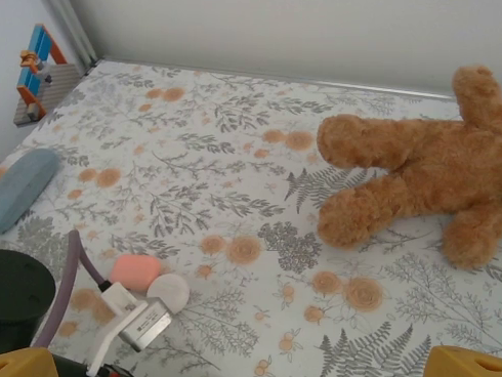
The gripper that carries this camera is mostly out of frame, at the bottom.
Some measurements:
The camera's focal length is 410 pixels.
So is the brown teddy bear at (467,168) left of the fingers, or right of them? Right, judging by the image.
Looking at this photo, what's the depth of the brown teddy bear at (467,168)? Approximately 411 millimetres.
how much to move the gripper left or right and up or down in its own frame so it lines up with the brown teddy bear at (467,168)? Move the gripper 235 millimetres right and 61 millimetres down.
